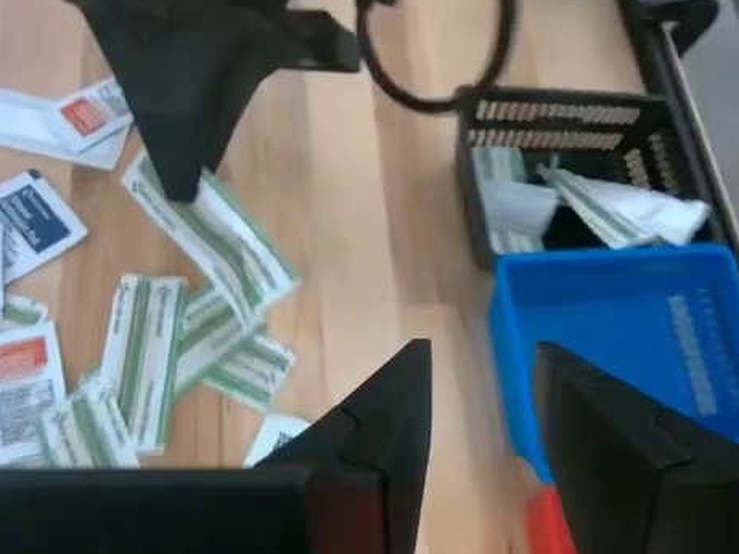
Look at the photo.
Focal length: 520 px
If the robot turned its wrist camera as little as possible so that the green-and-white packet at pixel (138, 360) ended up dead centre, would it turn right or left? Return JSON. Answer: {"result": "left"}
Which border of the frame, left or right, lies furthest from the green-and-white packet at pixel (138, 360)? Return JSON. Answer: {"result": "right"}
